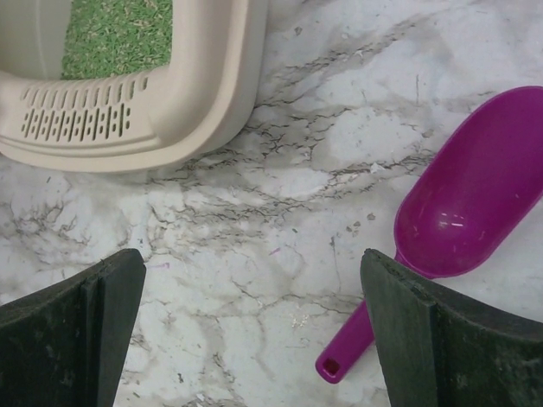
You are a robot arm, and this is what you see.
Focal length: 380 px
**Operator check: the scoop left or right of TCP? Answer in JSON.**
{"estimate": "right"}

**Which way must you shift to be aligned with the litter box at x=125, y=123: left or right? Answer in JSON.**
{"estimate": "left"}

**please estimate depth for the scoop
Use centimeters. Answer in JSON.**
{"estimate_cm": 21.4}

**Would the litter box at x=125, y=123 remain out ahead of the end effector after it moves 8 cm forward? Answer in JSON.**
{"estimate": true}

